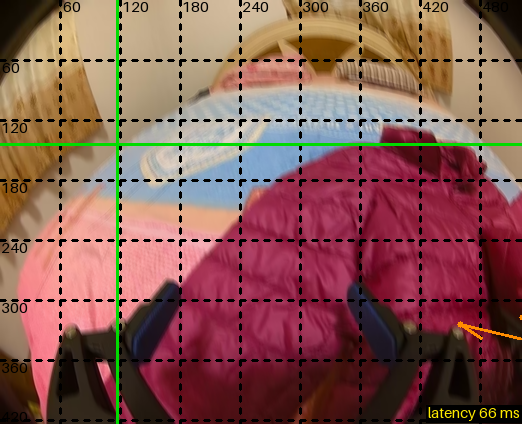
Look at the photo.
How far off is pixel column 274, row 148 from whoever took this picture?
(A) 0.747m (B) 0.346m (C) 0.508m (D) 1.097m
B
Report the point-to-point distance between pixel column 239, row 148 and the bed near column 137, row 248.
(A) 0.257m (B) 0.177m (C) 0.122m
A
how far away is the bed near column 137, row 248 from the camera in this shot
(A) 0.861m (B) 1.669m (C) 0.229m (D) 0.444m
C
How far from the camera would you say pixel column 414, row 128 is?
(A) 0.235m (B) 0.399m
B
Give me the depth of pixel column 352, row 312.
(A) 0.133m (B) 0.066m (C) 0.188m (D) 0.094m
D
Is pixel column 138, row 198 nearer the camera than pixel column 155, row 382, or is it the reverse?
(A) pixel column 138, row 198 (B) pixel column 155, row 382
B
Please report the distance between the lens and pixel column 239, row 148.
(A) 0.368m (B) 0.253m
A
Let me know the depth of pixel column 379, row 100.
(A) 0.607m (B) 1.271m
A
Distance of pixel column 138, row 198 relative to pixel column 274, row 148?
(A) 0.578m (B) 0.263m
B
